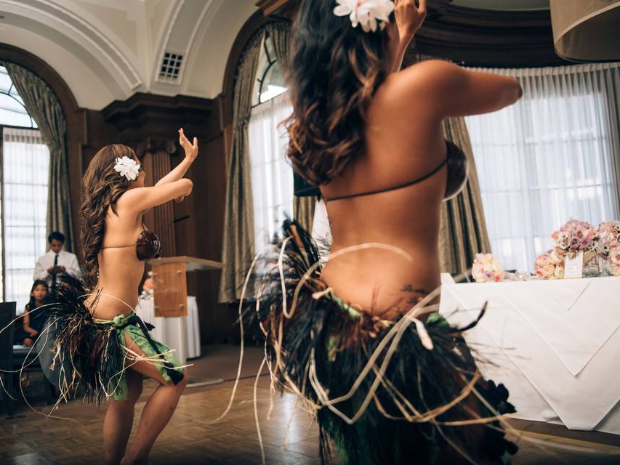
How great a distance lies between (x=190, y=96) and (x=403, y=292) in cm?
786

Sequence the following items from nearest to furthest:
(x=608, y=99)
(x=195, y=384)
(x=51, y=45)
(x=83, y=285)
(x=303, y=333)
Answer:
(x=303, y=333), (x=83, y=285), (x=195, y=384), (x=608, y=99), (x=51, y=45)

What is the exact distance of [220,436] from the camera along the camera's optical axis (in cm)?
330

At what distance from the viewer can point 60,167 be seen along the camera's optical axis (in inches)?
325

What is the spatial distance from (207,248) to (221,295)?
39.0 inches

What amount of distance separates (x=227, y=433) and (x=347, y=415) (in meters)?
2.33

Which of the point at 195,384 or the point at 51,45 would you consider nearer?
the point at 195,384

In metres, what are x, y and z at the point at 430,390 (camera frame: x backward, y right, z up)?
(-1.13, 0.23, -0.30)

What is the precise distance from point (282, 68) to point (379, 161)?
6.47 m

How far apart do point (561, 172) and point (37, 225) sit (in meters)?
6.85

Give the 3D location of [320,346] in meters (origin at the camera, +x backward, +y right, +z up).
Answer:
(-1.23, 0.02, -0.24)

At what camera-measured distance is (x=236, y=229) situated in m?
7.98

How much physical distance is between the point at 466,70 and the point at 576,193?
632cm

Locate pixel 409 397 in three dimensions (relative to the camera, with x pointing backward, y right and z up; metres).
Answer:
(-1.14, 0.19, -0.32)

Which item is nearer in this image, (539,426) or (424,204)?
(424,204)

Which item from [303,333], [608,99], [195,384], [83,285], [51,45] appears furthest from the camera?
[51,45]

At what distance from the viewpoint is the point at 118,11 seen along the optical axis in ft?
26.7

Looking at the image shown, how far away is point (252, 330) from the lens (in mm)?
1409

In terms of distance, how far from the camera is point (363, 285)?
49.4 inches

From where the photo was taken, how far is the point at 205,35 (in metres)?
8.16

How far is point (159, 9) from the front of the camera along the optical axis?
8065 mm

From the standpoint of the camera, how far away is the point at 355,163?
127 centimetres

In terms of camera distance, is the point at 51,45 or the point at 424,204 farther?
the point at 51,45
